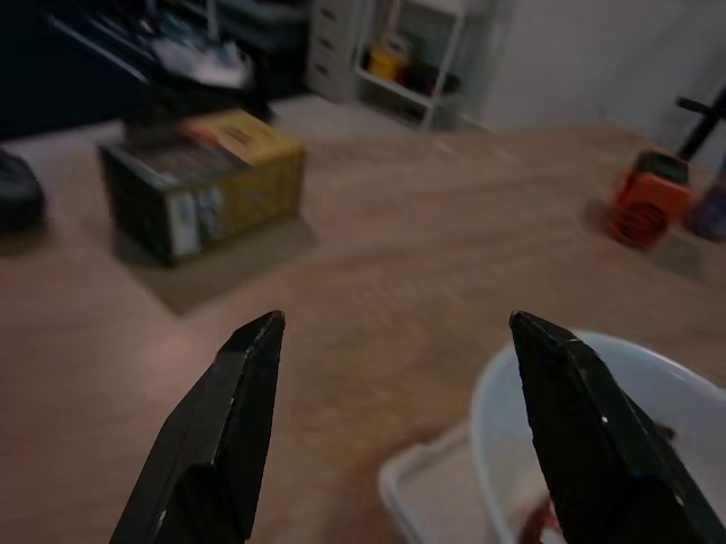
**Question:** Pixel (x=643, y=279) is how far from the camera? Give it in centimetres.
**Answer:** 45.4 cm

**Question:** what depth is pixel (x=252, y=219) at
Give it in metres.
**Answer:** 0.368 m

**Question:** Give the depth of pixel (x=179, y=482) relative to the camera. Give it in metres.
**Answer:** 0.063 m

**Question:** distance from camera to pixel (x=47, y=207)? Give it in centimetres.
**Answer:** 36.2 cm

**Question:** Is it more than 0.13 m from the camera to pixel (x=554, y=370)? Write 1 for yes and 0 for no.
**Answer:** 0

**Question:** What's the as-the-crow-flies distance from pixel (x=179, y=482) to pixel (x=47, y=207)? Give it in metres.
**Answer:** 0.386 m

